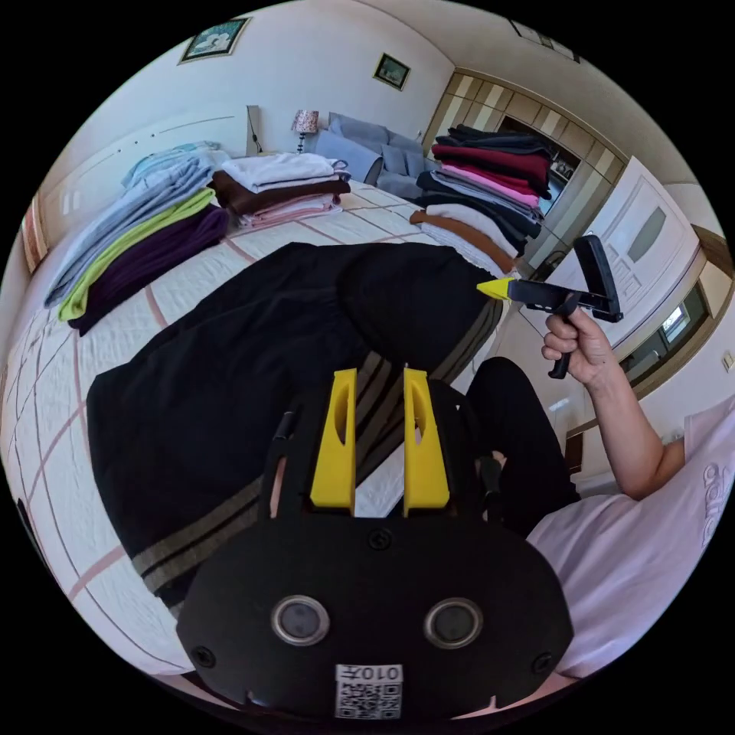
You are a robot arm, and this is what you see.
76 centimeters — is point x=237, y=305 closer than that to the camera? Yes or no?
yes
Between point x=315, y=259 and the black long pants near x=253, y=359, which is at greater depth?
point x=315, y=259
